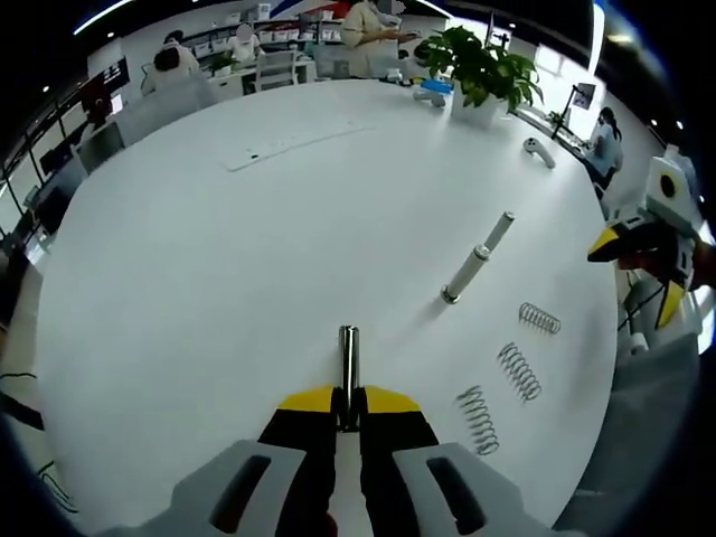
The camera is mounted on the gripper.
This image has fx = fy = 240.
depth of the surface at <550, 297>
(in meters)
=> I'd estimate 0.198 m.
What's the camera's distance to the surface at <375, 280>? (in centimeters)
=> I'd estimate 19.3 cm.
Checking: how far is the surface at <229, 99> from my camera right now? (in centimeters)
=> Close to 171.3 cm.
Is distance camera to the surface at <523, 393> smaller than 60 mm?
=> no
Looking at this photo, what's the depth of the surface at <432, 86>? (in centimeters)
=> Maybe 92.2 cm.
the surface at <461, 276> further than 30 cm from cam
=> no
